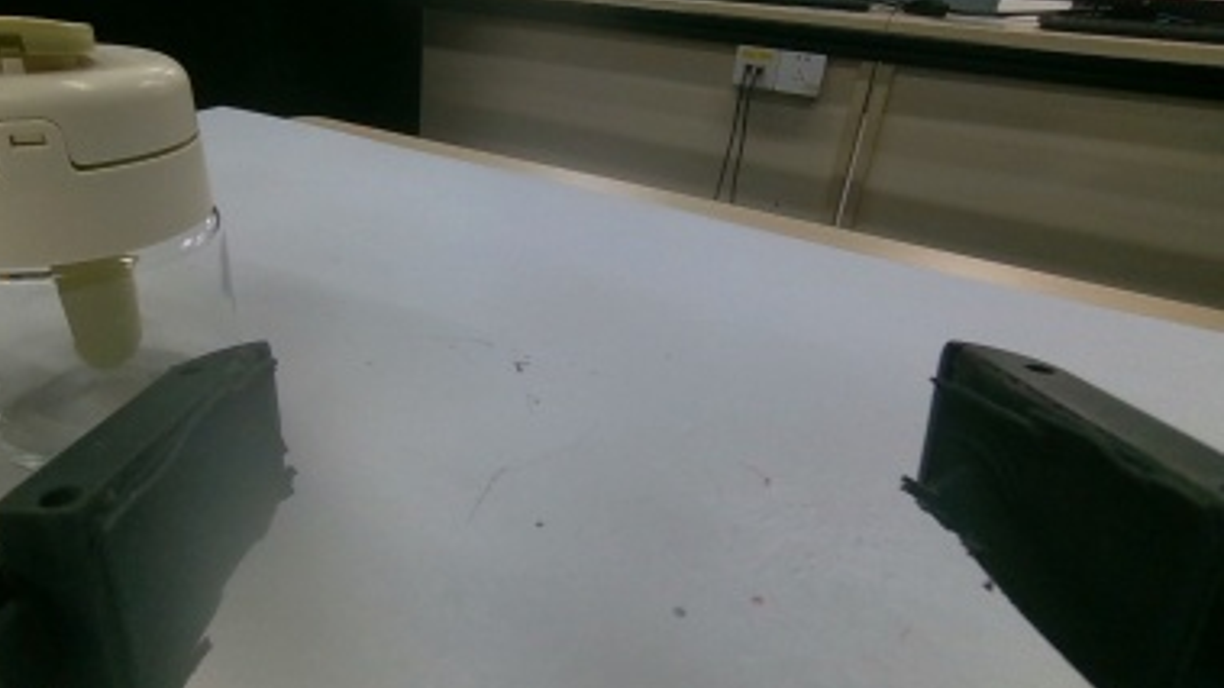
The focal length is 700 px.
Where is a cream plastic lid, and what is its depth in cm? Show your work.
Position in the image: (27, 124)
Opposite edges: (14, 17), (46, 263)
Size in pixels = √((46 − 14)² + (263 − 17)²) = 248 px
Real size ≈ 5.9 cm
Distance from the camera = focal length × real size ÷ size in pixels = 700 × 5.9 ÷ 248 = 16.7 cm
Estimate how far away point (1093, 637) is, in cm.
6.6
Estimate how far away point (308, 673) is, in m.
0.161
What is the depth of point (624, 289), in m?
0.353
